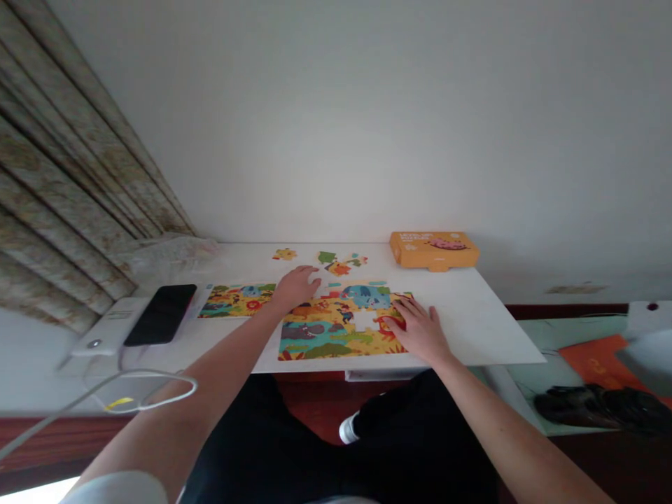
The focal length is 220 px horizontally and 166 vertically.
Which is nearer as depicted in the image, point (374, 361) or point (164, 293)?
point (374, 361)

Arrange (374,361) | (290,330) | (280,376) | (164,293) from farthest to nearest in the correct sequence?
(280,376) > (164,293) > (290,330) > (374,361)

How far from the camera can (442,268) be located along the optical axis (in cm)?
60.2

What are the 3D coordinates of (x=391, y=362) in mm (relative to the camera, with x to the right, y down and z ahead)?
(106, 279, 411)

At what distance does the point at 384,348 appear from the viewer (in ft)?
1.405

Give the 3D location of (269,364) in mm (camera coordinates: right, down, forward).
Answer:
(-121, 274, 402)

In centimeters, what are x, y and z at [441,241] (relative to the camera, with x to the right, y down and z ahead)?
(31.8, -4.2, 64.1)

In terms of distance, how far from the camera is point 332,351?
0.425 meters

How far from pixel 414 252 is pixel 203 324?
558 millimetres

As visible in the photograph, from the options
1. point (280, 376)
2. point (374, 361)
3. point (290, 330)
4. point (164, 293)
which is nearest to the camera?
point (374, 361)

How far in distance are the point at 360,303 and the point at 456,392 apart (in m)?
0.261

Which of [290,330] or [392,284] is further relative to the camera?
[392,284]

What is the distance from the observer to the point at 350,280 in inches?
22.91

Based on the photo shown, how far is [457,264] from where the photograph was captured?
23.78 inches

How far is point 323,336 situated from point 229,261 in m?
0.397

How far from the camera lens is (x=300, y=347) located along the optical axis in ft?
1.424

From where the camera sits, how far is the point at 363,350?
0.425 meters

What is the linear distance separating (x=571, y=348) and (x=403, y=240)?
0.721 metres

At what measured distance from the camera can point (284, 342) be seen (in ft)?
1.452

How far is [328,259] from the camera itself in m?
0.648

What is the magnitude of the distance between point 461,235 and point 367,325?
482 millimetres

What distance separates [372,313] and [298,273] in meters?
0.209
